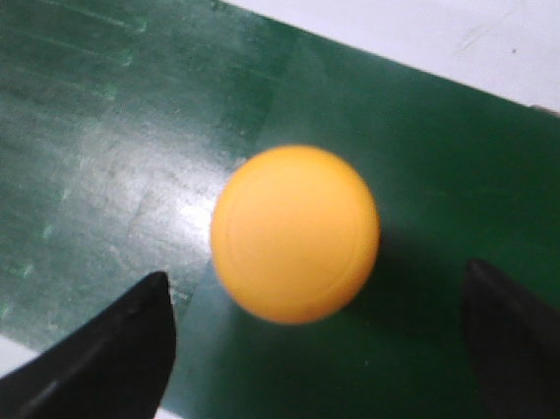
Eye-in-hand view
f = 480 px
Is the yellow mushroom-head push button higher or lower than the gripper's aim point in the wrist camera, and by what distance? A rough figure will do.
24 mm up

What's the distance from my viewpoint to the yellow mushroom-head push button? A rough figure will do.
101 mm

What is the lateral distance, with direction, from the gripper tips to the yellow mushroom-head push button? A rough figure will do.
7 mm to the left

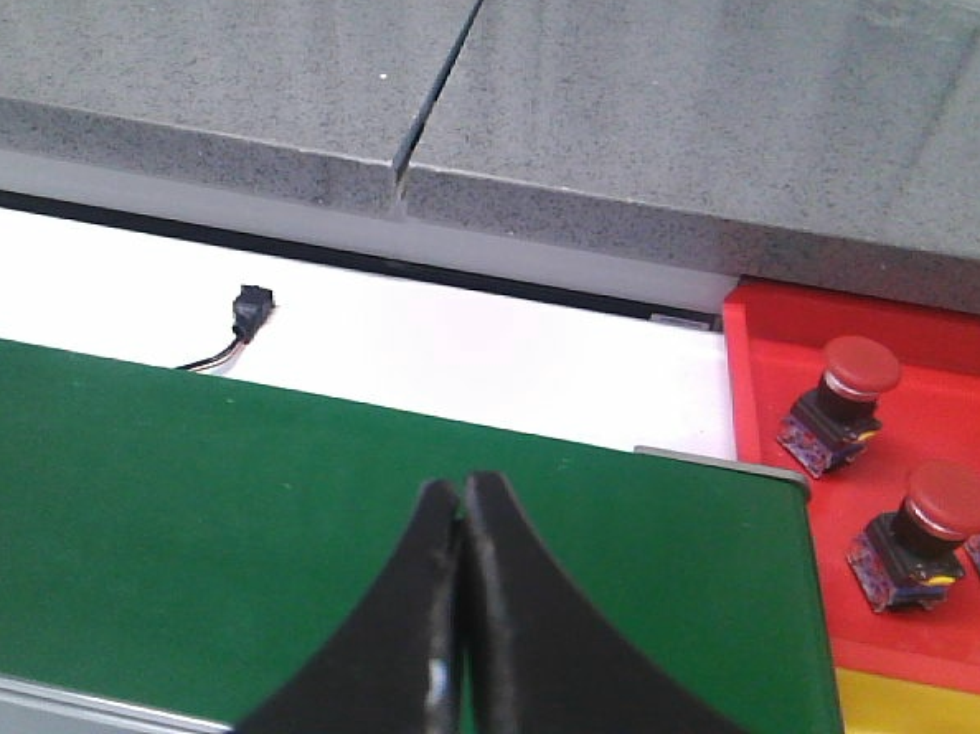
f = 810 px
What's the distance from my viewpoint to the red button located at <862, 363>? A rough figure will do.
411 mm

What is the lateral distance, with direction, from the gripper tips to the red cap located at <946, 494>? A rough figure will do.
207 mm to the right

